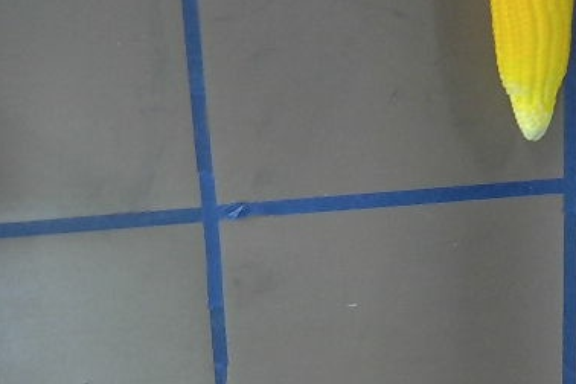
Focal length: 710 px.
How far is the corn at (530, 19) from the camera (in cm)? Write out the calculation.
Actual size ≈ 4.3 cm
Edges: (492, 19), (570, 19)
Size in pixels = 570 − 492 = 78 px
Distance from the camera = focal length × actual size ÷ size in pixels = 710 × 4.3 ÷ 78 = 39.1 cm
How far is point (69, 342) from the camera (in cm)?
47.5
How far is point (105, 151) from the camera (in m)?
0.451
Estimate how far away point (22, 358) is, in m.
0.476
